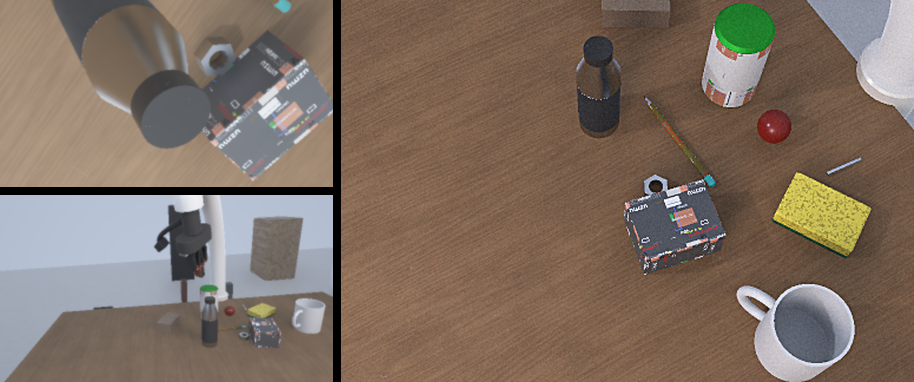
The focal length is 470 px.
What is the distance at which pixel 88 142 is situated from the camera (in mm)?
369

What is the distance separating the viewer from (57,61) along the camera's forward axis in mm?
323

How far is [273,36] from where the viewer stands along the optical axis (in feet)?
1.211

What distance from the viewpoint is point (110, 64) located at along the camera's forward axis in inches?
8.01

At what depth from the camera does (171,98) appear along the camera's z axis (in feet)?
0.596

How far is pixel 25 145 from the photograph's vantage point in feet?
1.142

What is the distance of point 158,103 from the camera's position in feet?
0.593

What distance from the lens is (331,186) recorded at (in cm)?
52.8

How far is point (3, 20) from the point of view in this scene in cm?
29.5
